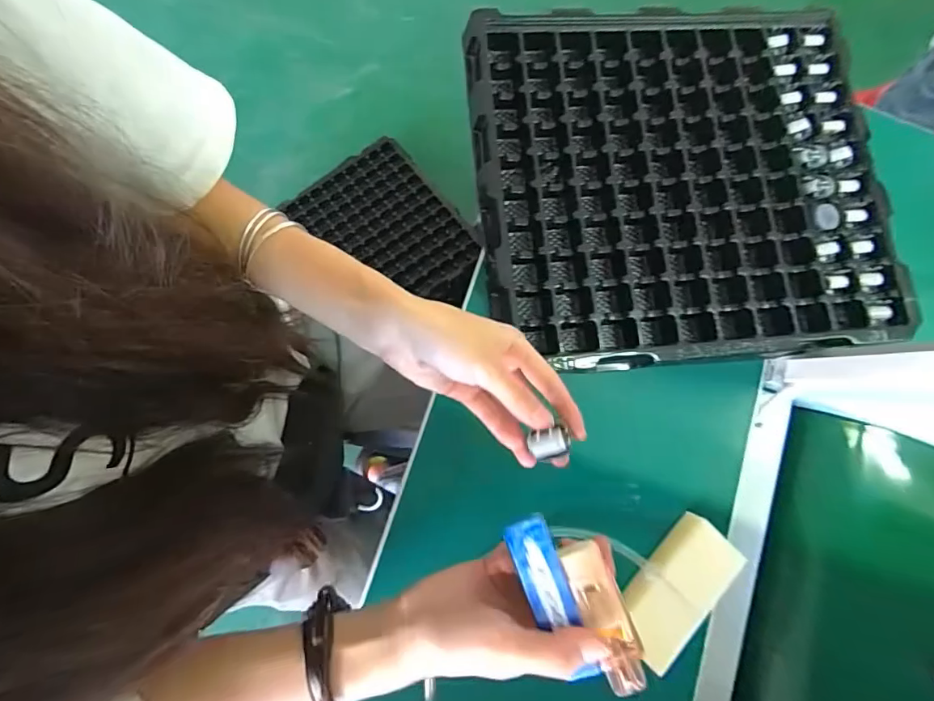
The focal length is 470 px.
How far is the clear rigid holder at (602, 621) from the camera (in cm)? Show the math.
Endpoints: (580, 539), (629, 696)
Physical span ≈ 8.8 cm
Span in pixels = √((629 − 580)² + (696 − 539)²) = 164 px
Distance = focal length × physical span / span in pixels = 470 × 8.8 / 164 = 25.2 cm
